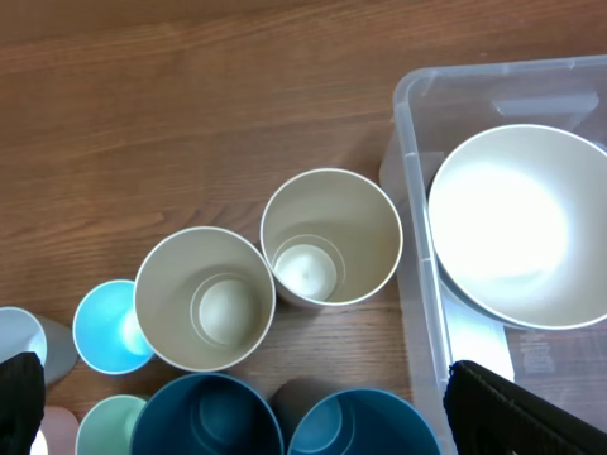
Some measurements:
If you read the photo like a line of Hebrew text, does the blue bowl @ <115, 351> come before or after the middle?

after

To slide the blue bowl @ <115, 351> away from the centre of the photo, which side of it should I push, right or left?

right

